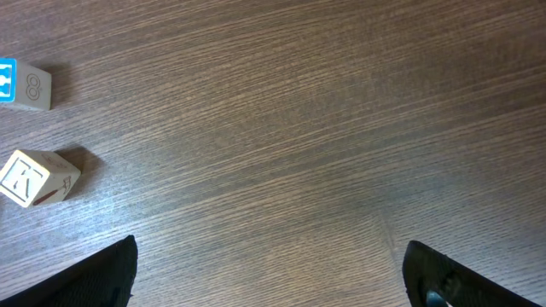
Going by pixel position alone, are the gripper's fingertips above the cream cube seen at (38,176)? no
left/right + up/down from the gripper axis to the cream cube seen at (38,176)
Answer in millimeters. left: 157; down: 20
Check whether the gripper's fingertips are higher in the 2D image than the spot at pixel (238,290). yes
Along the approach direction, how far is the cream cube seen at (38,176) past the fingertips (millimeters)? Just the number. 88
